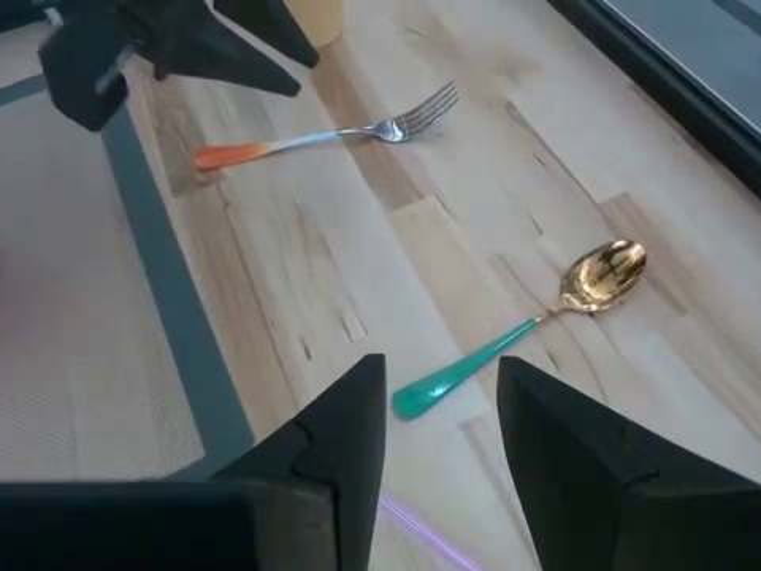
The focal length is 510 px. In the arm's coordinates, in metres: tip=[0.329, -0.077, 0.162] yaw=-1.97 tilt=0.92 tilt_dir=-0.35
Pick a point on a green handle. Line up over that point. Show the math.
Green handle: pixel (460, 370)
Going straight down, the gripper lands at: (439, 506)
Gap right in the image ≈ 0.015 m
Gap up in the image ≈ 0.070 m
Image right, in the arm's axes = (cos(yaw), sin(yaw)) = (cos(-1.97), sin(-1.97)) = (-0.389, -0.921)
Image up, in the arm's axes = (-sin(yaw), cos(yaw)) = (0.921, -0.389)
Move = gap right · image right + gap up · image up = 0.015 · (-0.389, -0.921) + 0.070 · (0.921, -0.389) = (0.059, -0.041) m
Goal = tip + move = (0.329, -0.077) + (0.059, -0.041) = (0.388, -0.118) m
Length of the move = √(0.059² + (-0.041)²) = 0.072 m
Lined up before moving (within 0.02 m)? 0.072 ≥ 0.02, so no
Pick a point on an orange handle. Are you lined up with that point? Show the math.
Orange handle: pixel (229, 156)
Going straight down, the gripper lands at: (439, 506)
Gap right in the image ≈ -0.146 m
Gap up in the image ≈ 0.242 m
Image right, in the arm's axes = (cos(yaw), sin(yaw)) = (cos(-1.97), sin(-1.97)) = (-0.389, -0.921)
Image up, in the arm's axes = (-sin(yaw), cos(yaw)) = (0.921, -0.389)
Move = gap right · image right + gap up · image up = -0.146 · (-0.389, -0.921) + 0.242 · (0.921, -0.389) = (0.280, 0.040) m
Goal = tip + move = (0.329, -0.077) + (0.280, 0.040) = (0.609, -0.037) m
Length of the move = √(0.280² + 0.040²) = 0.283 m
Lined up (within 0.02 m)? 0.283 ≥ 0.02, so no
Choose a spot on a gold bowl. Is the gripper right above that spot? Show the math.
Gold bowl: pixel (604, 273)
Going straight down, the gripper lands at: (439, 506)
Gap right in the image ≈ 0.101 m
Gap up in the image ≈ 0.124 m
Image right, in the arm's axes = (cos(yaw), sin(yaw)) = (cos(-1.97), sin(-1.97)) = (-0.389, -0.921)
Image up, in the arm's axes = (-sin(yaw), cos(yaw)) = (0.921, -0.389)
Move = gap right · image right + gap up · image up = 0.101 · (-0.389, -0.921) + 0.124 · (0.921, -0.389) = (0.075, -0.141) m
Goal = tip + move = (0.329, -0.077) + (0.075, -0.141) = (0.404, -0.218) m
Length of the move = √(0.075² + (-0.141)²) = 0.160 m
Lined up (within 0.02 m)? 0.160 ≥ 0.02, so no
